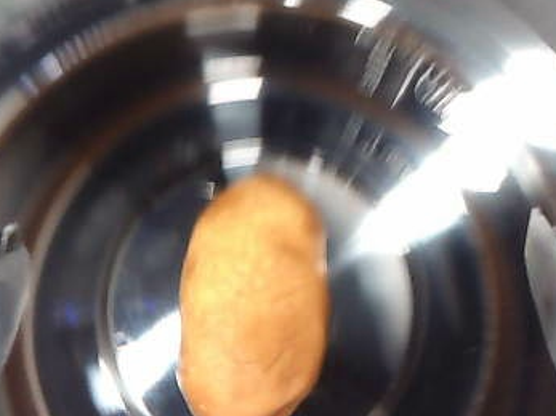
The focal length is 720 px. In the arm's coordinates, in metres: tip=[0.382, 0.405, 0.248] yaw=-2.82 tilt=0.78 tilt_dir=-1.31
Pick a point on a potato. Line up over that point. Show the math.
Potato: pixel (253, 325)
Where the gripper would land: (257, 320)
Gap right in the image ≈ 0.000 m
Gap up in the image ≈ -0.001 m
Image right, in the arm's axes = (cos(yaw), sin(yaw)) = (cos(-2.82), sin(-2.82)) = (-0.949, -0.316)
Image up, in the arm's axes = (-sin(yaw), cos(yaw)) = (0.316, -0.949)
Move = gap right × image right + gap up × image up = 0.000 × (-0.949, -0.316) + (-0.001) × (0.316, -0.949) = (0.000, 0.001) m
Target = tip + move = (0.382, 0.405) + (0.000, 0.001) = (0.382, 0.406) m
Distance to move = √(0.000² + 0.001²) = 0.001 m
Lined up before the move (within 0.02 m)? 0.001 < 0.02, so yes
